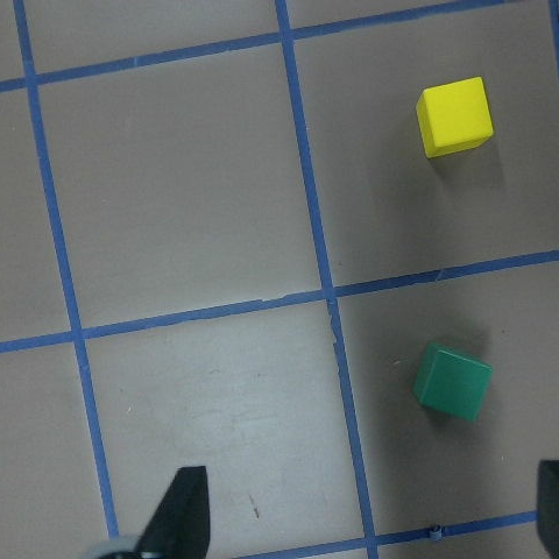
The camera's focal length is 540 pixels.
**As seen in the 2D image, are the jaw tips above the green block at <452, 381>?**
No.

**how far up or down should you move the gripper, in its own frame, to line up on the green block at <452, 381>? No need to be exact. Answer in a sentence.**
Go 58 millimeters down.

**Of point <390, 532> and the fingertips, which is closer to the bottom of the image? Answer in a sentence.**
Point <390, 532> is closer to the bottom edge than the fingertips.

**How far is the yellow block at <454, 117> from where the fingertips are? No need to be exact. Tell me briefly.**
Close to 355 millimeters.

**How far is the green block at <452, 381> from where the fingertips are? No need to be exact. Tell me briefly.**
Close to 305 millimeters.

